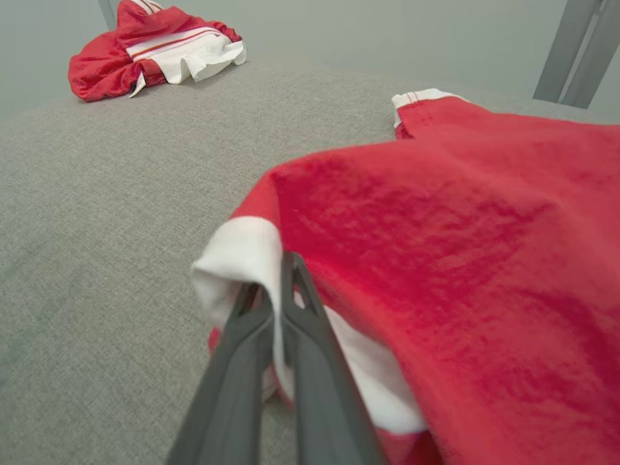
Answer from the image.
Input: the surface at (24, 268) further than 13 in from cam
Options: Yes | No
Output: No
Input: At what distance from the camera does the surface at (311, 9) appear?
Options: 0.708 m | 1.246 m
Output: 0.708 m
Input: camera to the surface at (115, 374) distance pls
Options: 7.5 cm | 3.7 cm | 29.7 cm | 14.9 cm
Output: 14.9 cm
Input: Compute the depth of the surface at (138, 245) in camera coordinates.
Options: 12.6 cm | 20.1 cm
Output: 20.1 cm
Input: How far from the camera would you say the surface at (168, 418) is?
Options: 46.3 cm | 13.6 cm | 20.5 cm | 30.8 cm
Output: 13.6 cm
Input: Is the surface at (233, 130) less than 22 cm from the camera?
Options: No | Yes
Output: No
